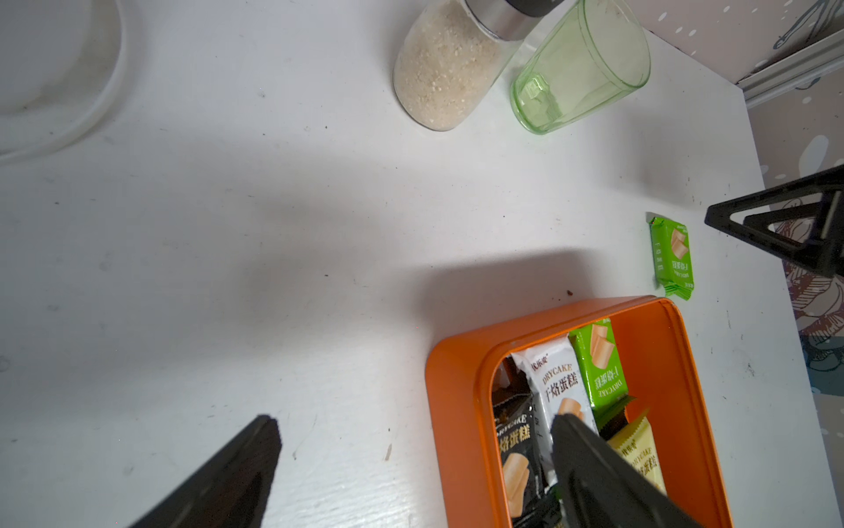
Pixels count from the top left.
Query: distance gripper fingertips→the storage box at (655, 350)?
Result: 23.2 centimeters
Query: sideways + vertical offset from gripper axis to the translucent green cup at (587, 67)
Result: Right: 11.4 centimeters, then up: 10.6 centimeters
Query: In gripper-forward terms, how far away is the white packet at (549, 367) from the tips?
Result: 7.4 centimeters
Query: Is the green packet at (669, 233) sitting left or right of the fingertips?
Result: Right
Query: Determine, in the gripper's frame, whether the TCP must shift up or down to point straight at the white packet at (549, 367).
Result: Down
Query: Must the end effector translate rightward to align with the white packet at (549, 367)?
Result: Yes
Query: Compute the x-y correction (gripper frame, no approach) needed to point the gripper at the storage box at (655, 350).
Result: Right: 18.7 centimeters, then down: 7.7 centimeters
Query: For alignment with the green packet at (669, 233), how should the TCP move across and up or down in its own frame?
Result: Right: 26.8 centimeters, then down: 3.1 centimeters
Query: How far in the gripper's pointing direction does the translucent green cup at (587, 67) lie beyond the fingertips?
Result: 16.8 centimeters
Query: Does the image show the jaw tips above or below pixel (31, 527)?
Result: Above
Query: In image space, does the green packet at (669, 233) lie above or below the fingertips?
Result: Above
